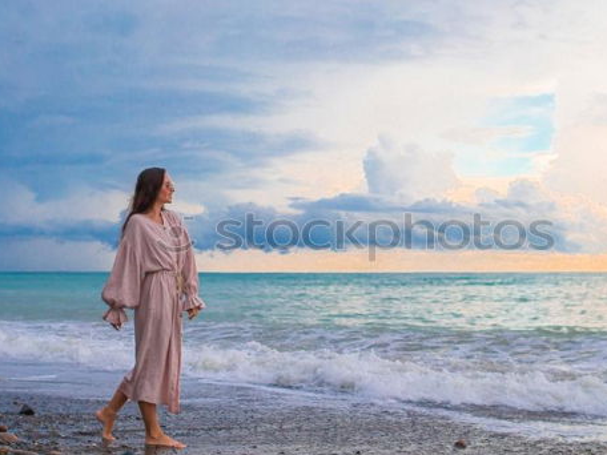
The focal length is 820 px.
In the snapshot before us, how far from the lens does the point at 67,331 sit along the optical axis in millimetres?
22703

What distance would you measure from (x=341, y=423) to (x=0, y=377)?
6.69 meters

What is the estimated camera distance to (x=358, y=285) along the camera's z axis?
59288 millimetres

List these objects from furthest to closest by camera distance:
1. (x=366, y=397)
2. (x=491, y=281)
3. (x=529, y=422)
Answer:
(x=491, y=281)
(x=366, y=397)
(x=529, y=422)

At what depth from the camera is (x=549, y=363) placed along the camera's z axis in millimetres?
13176

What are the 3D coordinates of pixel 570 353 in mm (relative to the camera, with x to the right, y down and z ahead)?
(4781, 2258, 14395)

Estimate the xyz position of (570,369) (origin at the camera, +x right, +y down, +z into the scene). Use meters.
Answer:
(4.12, 2.19, 12.39)

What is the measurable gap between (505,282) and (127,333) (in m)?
43.9

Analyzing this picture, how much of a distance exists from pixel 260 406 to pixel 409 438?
260 cm

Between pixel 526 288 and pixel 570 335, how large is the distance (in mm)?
33337

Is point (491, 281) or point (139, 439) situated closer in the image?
point (139, 439)

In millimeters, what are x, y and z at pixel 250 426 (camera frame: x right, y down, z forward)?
(-519, 1977, 8160)

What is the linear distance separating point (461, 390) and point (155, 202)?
538 cm

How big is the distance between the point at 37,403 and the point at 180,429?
2407mm

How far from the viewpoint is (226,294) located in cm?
5278

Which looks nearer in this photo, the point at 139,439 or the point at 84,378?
the point at 139,439

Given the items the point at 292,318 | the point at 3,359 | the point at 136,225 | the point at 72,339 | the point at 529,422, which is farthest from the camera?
the point at 292,318

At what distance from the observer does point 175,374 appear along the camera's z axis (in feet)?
23.0

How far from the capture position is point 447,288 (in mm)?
51604

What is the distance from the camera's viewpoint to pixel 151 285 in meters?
6.95

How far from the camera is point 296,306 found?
35.1 meters

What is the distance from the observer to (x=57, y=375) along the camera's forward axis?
42.9 ft

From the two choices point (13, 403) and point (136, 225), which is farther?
point (13, 403)
